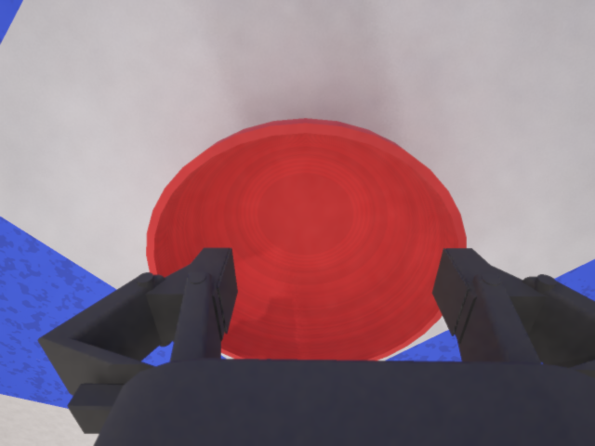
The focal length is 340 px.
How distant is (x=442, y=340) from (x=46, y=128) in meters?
0.26

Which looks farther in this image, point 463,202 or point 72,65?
point 463,202

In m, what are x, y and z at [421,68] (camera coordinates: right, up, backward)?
(0.051, 0.064, -0.139)

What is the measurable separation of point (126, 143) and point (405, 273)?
0.15m

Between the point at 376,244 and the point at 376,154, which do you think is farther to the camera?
the point at 376,244

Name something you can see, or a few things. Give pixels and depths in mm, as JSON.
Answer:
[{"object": "bowl", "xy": [312, 238], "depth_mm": 182}]

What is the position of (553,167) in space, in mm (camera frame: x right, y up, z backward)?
(122, 26, -161)

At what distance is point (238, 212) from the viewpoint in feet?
0.56

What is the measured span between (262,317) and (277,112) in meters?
0.10

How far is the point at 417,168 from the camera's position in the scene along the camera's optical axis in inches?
4.26

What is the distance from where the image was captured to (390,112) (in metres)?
0.15

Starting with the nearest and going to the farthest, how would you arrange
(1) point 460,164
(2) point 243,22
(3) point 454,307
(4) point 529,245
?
(3) point 454,307
(2) point 243,22
(1) point 460,164
(4) point 529,245

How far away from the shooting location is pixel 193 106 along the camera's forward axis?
5.92 inches

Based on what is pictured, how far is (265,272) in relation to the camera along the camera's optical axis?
18.8cm

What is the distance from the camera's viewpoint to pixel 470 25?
0.13m

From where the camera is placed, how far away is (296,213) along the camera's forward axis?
0.17 metres

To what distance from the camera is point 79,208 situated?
0.594 feet

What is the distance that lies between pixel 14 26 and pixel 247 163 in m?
0.11
